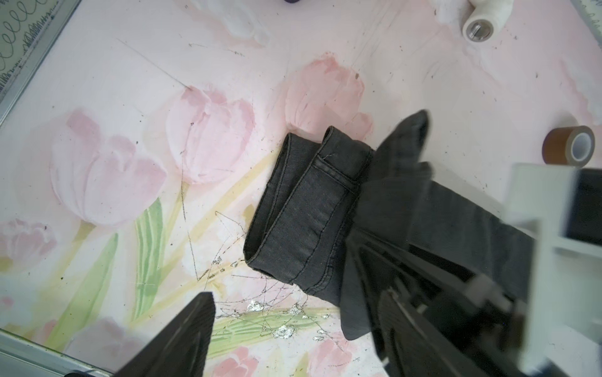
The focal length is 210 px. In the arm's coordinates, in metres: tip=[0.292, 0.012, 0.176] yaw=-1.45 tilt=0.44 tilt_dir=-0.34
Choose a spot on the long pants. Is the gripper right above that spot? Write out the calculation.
Long pants: at (303, 221)
Spot straight below the gripper: (273, 226)
Offset right in the image: about 0.035 m
Offset up in the image: about -0.001 m
Image right, in the arm's axes = (cos(yaw), sin(yaw)) = (cos(-1.45), sin(-1.45)) = (0.121, -0.993)
Image up, in the arm's axes = (-sin(yaw), cos(yaw)) = (0.993, 0.121)
Move = offset right * image right + offset up * image up = 0.035 * (0.121, -0.993) + (-0.001) * (0.993, 0.121) = (0.003, -0.035) m
New position = tip + move = (0.292, 0.012) + (0.003, -0.035) = (0.295, -0.023) m
Distance to move = sqrt(0.003^2 + (-0.035)^2) = 0.035 m
Lined up (within 0.02 m)? 0.035 >= 0.02, so no
